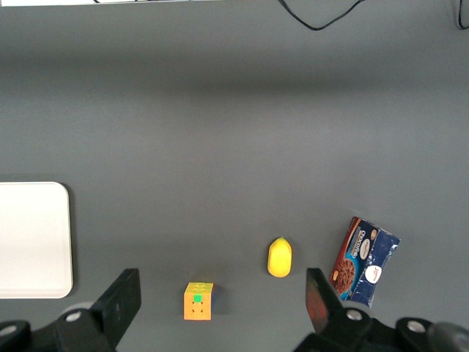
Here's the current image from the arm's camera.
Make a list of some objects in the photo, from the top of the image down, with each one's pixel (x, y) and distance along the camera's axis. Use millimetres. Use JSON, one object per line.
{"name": "blue snack box", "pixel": [366, 248], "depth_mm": 545}
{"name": "yellow oval object", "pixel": [279, 263], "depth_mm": 581}
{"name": "yellow cube", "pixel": [197, 295], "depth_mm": 579}

